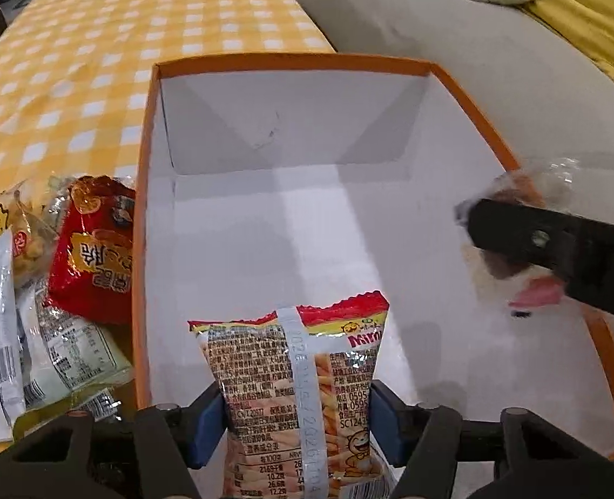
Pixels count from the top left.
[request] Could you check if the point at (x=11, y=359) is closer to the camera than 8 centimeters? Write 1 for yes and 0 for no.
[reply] 0
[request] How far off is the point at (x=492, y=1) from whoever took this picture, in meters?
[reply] Estimated at 0.787 meters.
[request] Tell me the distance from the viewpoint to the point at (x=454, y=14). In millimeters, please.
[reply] Around 690 millimeters.
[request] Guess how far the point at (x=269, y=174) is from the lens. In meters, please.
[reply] Its depth is about 0.324 meters.
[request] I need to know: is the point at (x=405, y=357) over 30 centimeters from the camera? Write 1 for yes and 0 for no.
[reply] 0
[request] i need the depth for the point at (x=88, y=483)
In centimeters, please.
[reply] 5.6 centimeters.
